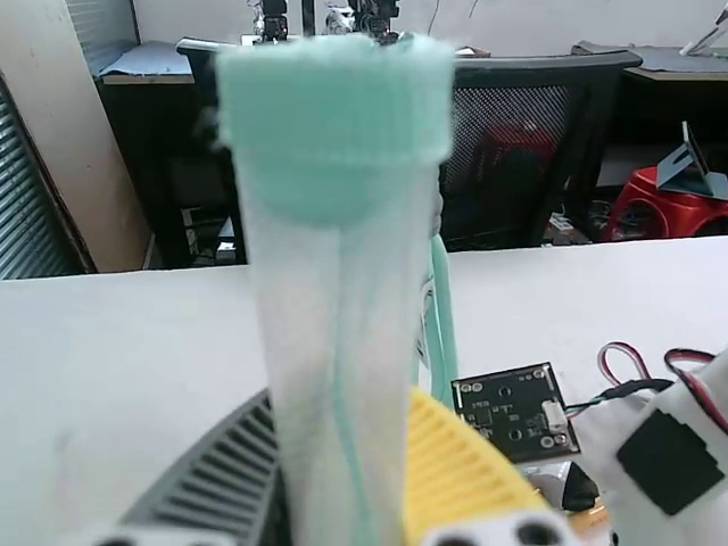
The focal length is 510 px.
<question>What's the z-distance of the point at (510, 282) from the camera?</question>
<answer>51.7 cm</answer>
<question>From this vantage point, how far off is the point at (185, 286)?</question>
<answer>49.6 cm</answer>
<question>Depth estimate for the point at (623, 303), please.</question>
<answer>49.0 cm</answer>
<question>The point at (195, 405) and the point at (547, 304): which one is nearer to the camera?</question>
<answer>The point at (195, 405)</answer>
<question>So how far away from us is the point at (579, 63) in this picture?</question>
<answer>55.6 cm</answer>
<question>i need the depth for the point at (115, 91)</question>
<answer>139.0 cm</answer>
